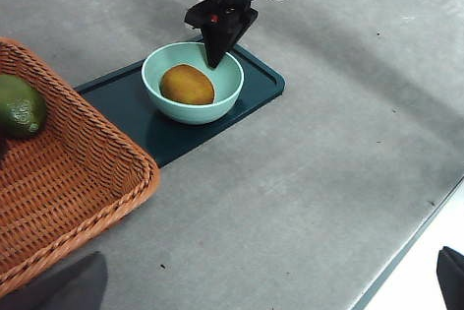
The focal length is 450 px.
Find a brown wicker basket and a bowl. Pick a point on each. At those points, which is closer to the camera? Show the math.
Brown wicker basket: pixel (64, 183), depth: about 46.3 cm
Bowl: pixel (225, 77), depth: about 57.9 cm
Comparison: 46.3 < 57.9
Answer: brown wicker basket
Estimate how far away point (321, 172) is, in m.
0.54
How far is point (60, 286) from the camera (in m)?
0.10
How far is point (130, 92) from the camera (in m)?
0.58
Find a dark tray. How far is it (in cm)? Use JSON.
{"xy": [116, 93], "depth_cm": 57.1}
